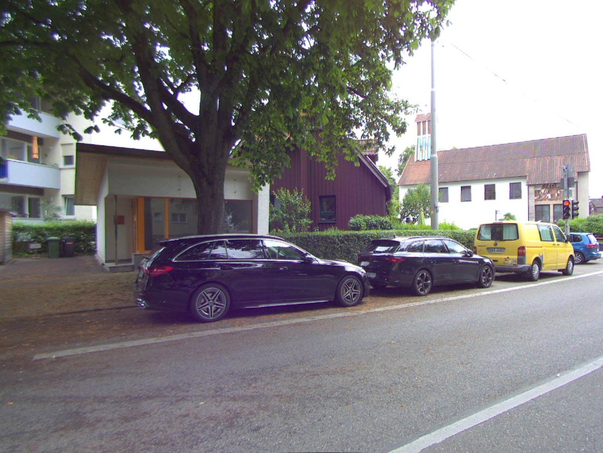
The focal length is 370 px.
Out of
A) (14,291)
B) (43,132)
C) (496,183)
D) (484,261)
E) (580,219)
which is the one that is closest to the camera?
(14,291)

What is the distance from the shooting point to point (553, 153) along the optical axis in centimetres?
4847

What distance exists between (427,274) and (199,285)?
567cm

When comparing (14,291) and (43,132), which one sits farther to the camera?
(43,132)

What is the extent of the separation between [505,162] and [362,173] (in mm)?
41631

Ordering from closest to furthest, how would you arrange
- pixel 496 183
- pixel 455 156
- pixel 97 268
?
1. pixel 97 268
2. pixel 496 183
3. pixel 455 156

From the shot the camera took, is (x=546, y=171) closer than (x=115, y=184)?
No

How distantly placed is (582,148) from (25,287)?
58.7 meters

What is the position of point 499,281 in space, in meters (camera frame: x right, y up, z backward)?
(6.04, -1.62, -10.93)

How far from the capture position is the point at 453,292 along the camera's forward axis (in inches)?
358

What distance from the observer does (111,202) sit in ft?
47.2

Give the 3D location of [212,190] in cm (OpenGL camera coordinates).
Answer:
(-217, 85, -931)

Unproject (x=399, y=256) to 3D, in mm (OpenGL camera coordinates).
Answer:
(2373, -696, -8822)

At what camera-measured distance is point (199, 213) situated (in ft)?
30.5

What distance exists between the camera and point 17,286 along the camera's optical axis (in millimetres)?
9365

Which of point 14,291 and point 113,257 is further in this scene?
point 113,257

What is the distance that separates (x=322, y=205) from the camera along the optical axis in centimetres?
1999

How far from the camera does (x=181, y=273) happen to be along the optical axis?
6.15m

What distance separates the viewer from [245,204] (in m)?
16.4

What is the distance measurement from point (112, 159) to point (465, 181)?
50.8 m

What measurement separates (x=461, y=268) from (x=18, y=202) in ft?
80.1

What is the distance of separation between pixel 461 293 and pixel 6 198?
81.4ft
